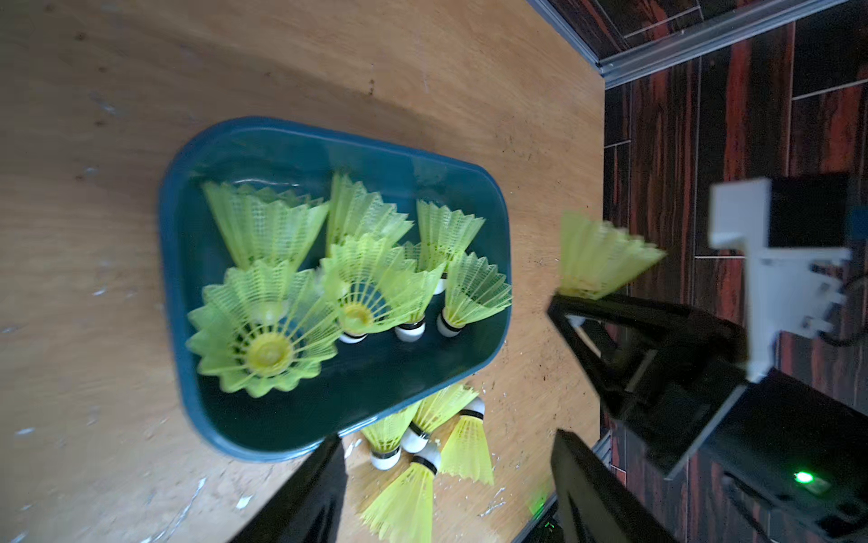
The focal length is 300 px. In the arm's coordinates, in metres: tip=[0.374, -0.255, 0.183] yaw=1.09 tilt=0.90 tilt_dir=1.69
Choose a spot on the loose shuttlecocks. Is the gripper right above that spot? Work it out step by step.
Loose shuttlecocks: at (414, 489)
Going straight down, the gripper lands at: (310, 373)
Offset right in the image ≈ 0.111 m
Offset up in the image ≈ -0.134 m
Image right, in the arm's axes = (cos(yaw), sin(yaw)) = (cos(1.09), sin(1.09)) = (0.462, 0.887)
Image up, in the arm's axes = (-sin(yaw), cos(yaw)) = (-0.887, 0.462)
Move = offset right × image right + offset up × image up = 0.111 × (0.462, 0.887) + (-0.134) × (-0.887, 0.462) = (0.170, 0.037) m
Goal = tip + move = (0.374, -0.255) + (0.170, 0.037) = (0.544, -0.218) m
Distance to move = √(0.170² + 0.037²) = 0.174 m
Lined up (within 0.02 m)? 0.174 ≥ 0.02, so no
